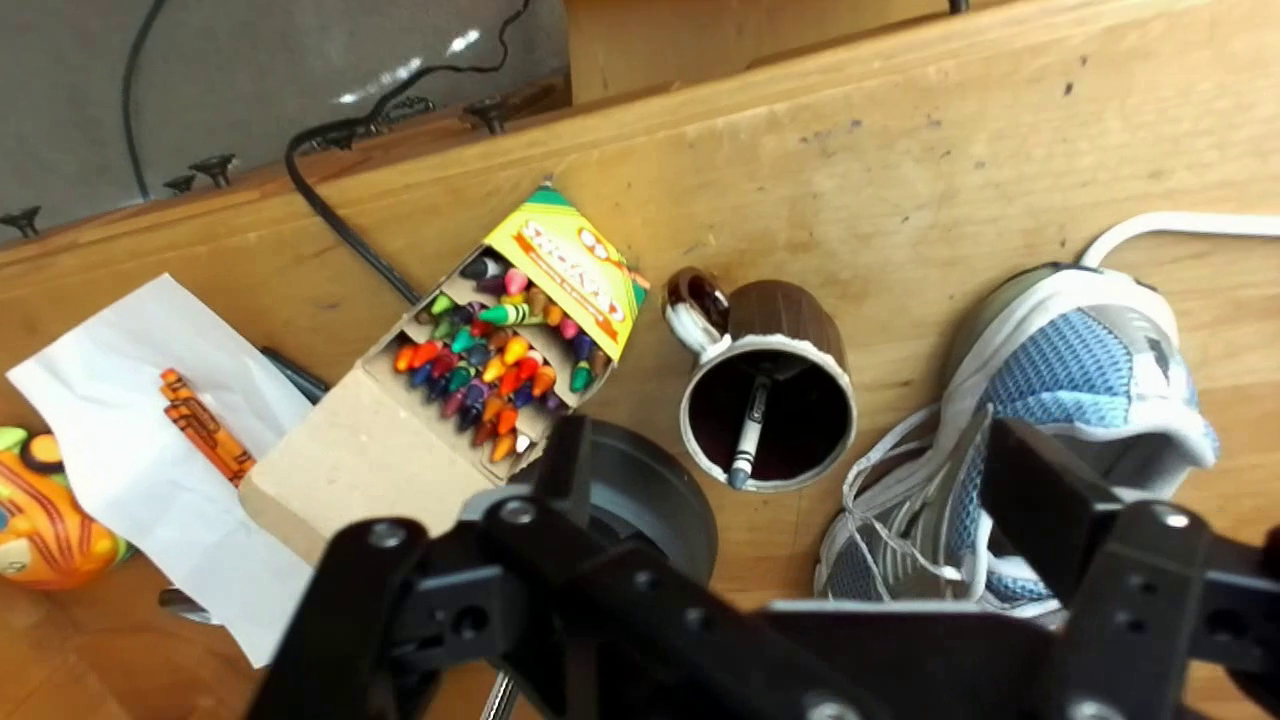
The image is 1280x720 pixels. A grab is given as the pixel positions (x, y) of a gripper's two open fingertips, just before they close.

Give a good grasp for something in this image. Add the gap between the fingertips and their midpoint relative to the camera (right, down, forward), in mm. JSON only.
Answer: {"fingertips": [[675, 379], [860, 342]], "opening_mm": 87, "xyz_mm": [55, -1, 338]}

